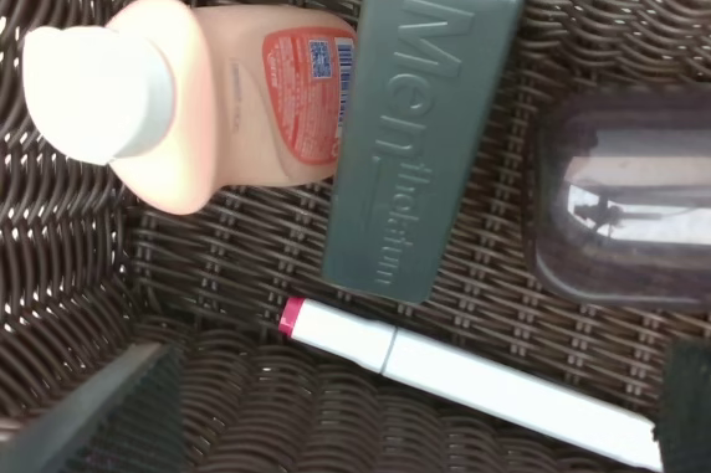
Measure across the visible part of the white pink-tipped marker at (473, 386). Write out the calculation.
True size ≈ 1.6 cm
Opposite edges: (467, 405), (484, 359)
Apparent size = √((484 − 467)² + (405 − 359)²) = 49 px
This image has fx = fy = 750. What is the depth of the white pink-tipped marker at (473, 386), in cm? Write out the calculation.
Distance = focal length × true size / apparent size = 750 × 1.6 / 49 = 24.5 cm
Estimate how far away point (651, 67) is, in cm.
25.8
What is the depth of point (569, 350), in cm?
26.4
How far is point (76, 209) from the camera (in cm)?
24.2
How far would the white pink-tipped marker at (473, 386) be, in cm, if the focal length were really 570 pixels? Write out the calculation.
Distance = focal length × true size / apparent size = 570 × 1.6 / 49 = 18.6 cm
